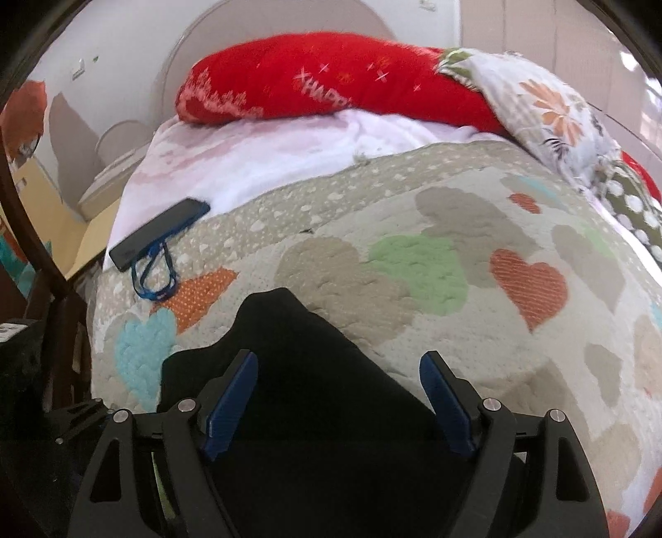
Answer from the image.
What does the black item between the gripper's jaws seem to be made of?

It seems to be made of soft fabric.

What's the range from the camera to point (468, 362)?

around 0.16 m

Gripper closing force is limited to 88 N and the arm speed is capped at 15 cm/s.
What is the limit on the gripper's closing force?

The closing force is limited to 88 N.

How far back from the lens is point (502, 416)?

around 0.06 m

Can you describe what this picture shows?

A two-jawed gripper is over a bed with a heart-patterned quilt, where a black cloth item, a phone with a blue strap and some pillows are lying.

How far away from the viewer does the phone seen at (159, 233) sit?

around 0.27 m

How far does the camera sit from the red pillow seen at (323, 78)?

around 0.43 m

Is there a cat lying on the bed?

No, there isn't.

